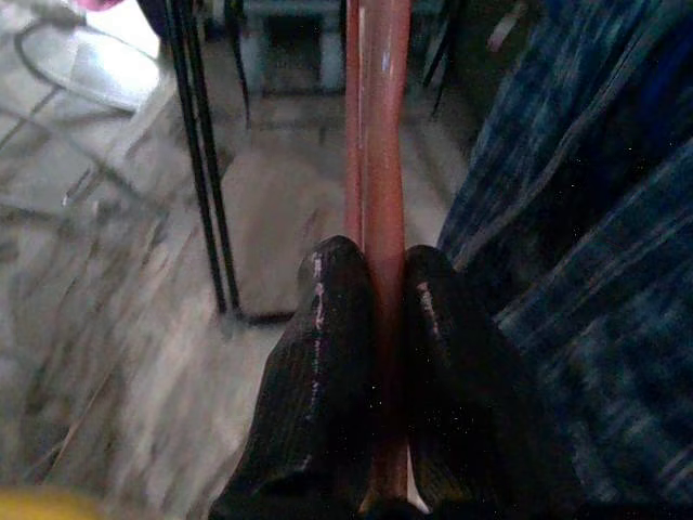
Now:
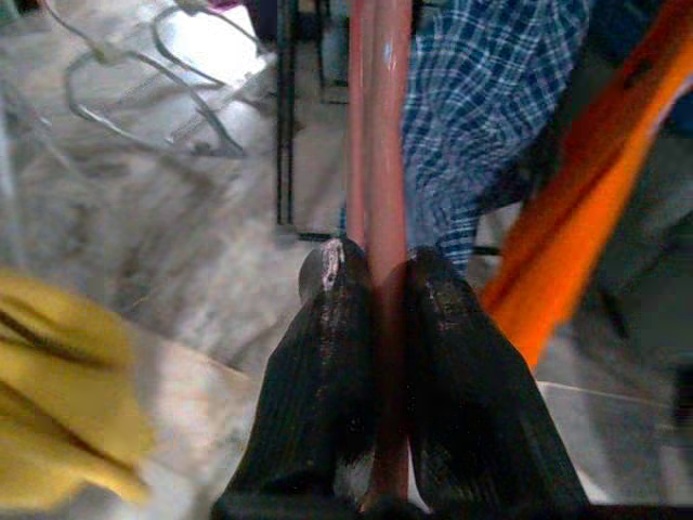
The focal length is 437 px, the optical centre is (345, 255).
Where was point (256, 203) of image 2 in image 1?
[189, 273]
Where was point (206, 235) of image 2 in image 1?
[132, 332]
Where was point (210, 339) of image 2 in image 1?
[157, 487]
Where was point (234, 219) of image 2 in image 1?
[165, 301]
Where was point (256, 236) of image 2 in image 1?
[196, 322]
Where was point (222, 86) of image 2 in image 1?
[123, 111]
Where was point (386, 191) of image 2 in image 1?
moved
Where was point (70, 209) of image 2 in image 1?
out of view
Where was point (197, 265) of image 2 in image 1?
[127, 379]
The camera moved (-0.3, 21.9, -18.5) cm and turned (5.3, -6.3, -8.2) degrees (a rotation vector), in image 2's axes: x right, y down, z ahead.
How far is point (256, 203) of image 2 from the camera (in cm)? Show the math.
Match in image 1: (189, 273)
Lens distortion: small
With the camera's turn undone = (189, 273) rotated by (-5.3, 6.3, 8.2) degrees = (237, 294)
Disparity in y = 294 - 203 = 91 px
Pixels from centre = 294 - 255 = 39 px
Depth = (focal length * move down - pixels from centre * move ahead) / disparity = (437 * 21.9 - 39 * (-18.5)) / 91 = (9570.3 - (-721.5)) / 91 = 10291.8 / 91 = 113.1 cm
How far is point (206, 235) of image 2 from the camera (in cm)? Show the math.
Match in image 1: (132, 332)
Lens distortion: small
With the camera's turn undone = (132, 332) rotated by (-5.3, 6.3, 8.2) degrees = (174, 343)
Disparity in y = 343 - 235 = 108 px
Pixels from centre = 343 - 255 = 88 px
Depth = (focal length * move down - pixels from centre * move ahead) / disparity = (437 * 21.9 - 88 * (-18.5)) / 108 = (9570.3 - (-1628)) / 108 = 11198.3 / 108 = 103.7 cm
